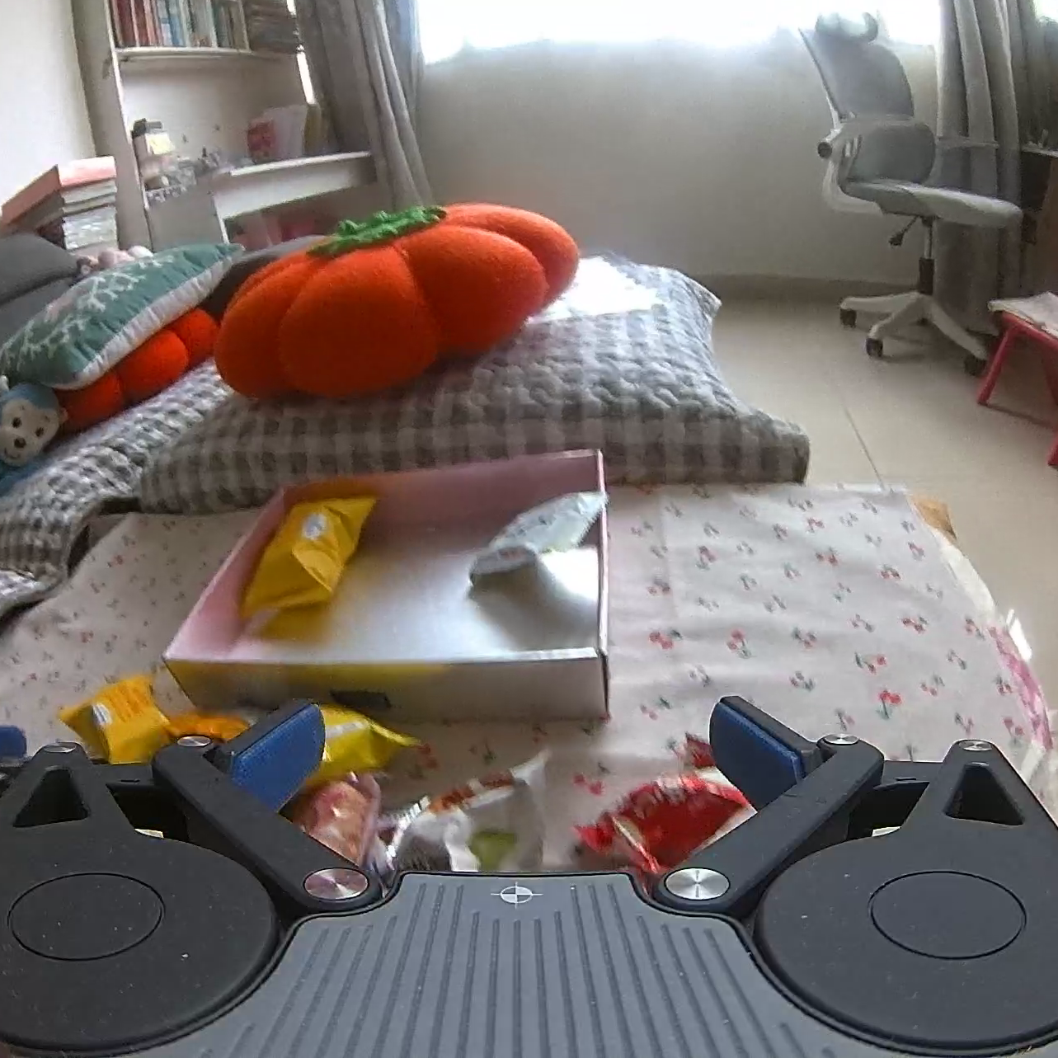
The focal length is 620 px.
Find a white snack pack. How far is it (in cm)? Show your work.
Position in the image: (543, 531)
Opposite edges: (475, 559), (605, 507)
Size in the image = sqrt((605 - 475)**2 + (559 - 507)**2) = 140 px
Real size ~ 8.7 cm
Distance from the camera = focal length * real size / size in the image = 620 * 8.7 / 140 = 38.5 cm
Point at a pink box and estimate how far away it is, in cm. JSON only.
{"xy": [427, 671], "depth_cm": 28.7}
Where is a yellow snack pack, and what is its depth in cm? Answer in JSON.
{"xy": [312, 547], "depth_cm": 39.9}
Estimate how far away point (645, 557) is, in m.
0.40
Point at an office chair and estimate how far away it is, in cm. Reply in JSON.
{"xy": [914, 193], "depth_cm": 112.6}
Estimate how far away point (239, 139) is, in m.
1.71
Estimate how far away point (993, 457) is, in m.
0.99
